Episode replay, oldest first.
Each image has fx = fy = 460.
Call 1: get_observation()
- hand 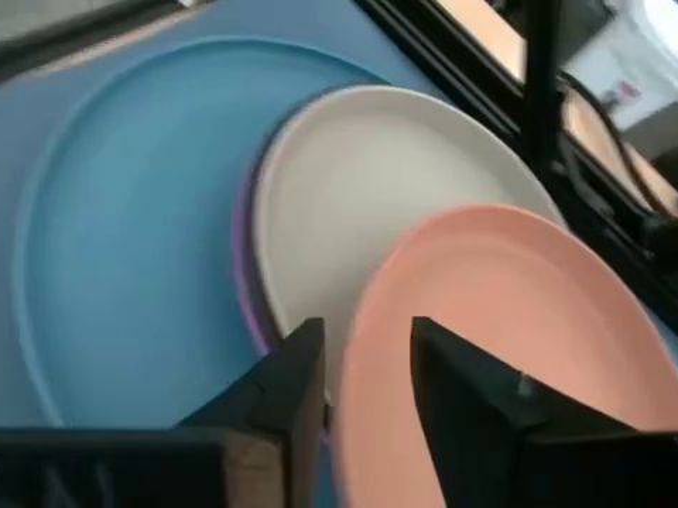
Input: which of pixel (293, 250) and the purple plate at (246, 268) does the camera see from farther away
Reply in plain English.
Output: Ranking pixel (293, 250) and the purple plate at (246, 268) by depth, the farther comes out as pixel (293, 250).
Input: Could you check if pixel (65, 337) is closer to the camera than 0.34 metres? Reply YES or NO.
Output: YES
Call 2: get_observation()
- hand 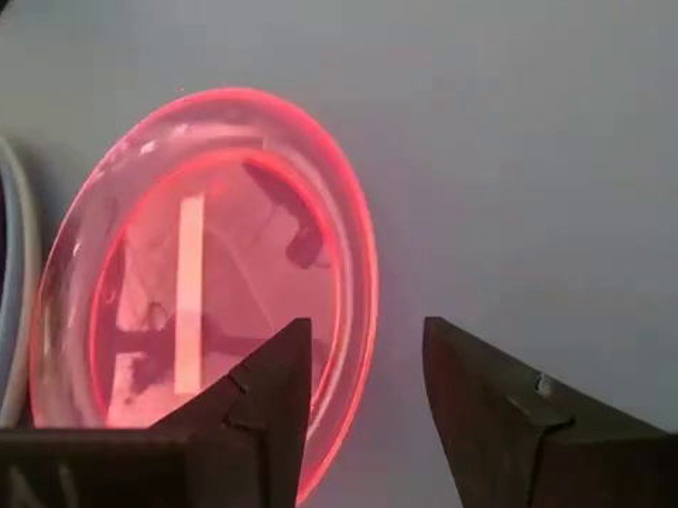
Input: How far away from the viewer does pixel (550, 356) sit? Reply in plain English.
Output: Pixel (550, 356) has a depth from the camera of 0.103 metres.
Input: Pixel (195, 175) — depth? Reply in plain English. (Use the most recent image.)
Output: The z-distance from the camera to pixel (195, 175) is 0.169 metres.
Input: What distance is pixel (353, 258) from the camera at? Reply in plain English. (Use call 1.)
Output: The estimated depth of pixel (353, 258) from the camera is 0.206 metres.
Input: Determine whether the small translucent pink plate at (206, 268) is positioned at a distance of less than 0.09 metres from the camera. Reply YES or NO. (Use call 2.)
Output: NO
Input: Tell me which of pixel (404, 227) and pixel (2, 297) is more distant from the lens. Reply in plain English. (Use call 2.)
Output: Between pixel (404, 227) and pixel (2, 297), the more distant from the lens is pixel (2, 297).
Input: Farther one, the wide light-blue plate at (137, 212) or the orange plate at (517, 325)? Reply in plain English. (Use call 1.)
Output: When the wide light-blue plate at (137, 212) and the orange plate at (517, 325) are compared by camera distance, the farther is the orange plate.
